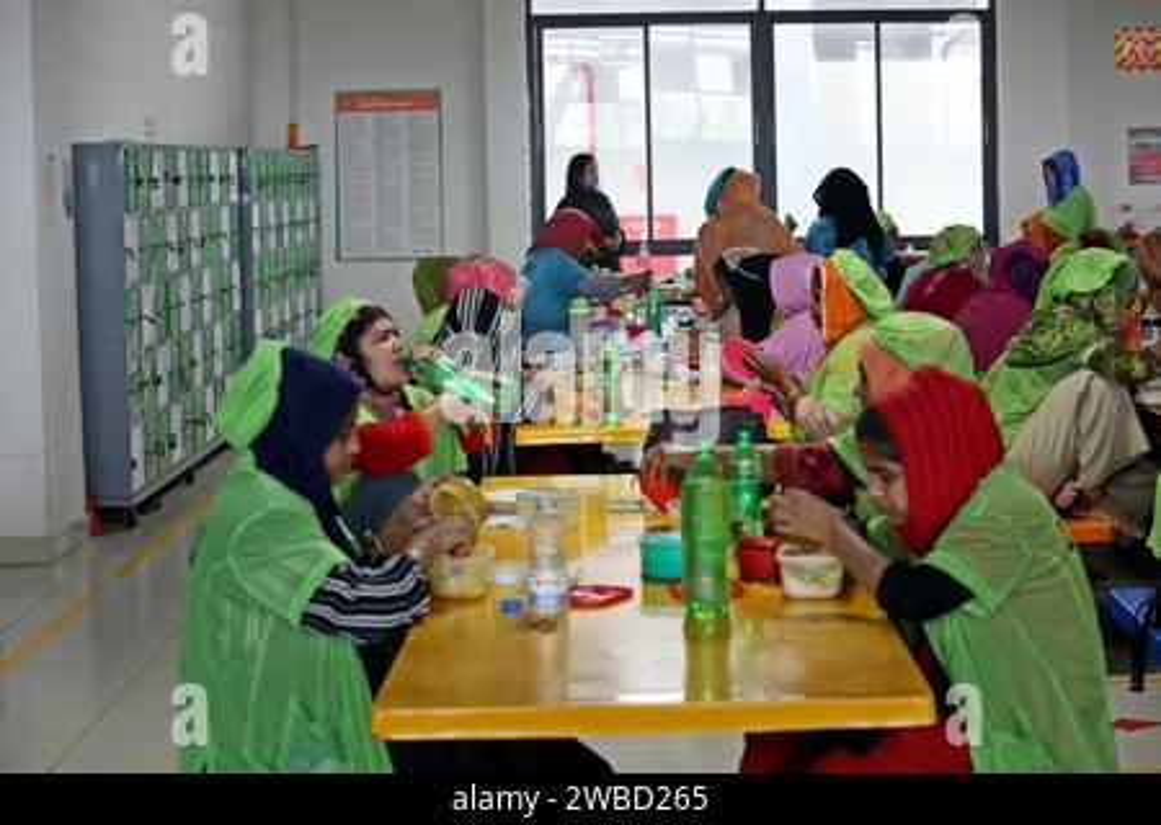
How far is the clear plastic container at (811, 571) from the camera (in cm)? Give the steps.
Opposite edges: (779, 571), (844, 571)
Actual size ≈ 13.4 cm
Size in pixels = 844 − 779 = 65 px
Focal length ≈ 1950 px
Depth = focal length × actual size / size in pixels = 1950 × 13.4 / 65 = 402.0 cm
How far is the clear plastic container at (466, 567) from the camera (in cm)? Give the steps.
Opposite edges: (431, 571), (492, 571)
Actual size ≈ 13.0 cm
Size in pixels = 492 − 431 = 61 px
Depth = focal length × actual size / size in pixels = 1950 × 13.0 / 61 = 415.6 cm
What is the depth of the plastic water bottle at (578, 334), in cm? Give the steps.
Opposite edges: (578, 297), (578, 364)
Actual size ≈ 30.8 cm
Size in pixels = 364 − 297 = 67 px
Depth = focal length × actual size / size in pixels = 1950 × 30.8 / 67 = 896.4 cm
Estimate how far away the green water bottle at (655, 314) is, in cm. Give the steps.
Opposite edges: (654, 287), (655, 333)
Actual size ≈ 24.3 cm
Size in pixels = √((655 − 654)² + (333 − 287)²) = 46 px
Depth = focal length × actual size / size in pixels = 1950 × 24.3 / 46 = 1030.1 cm
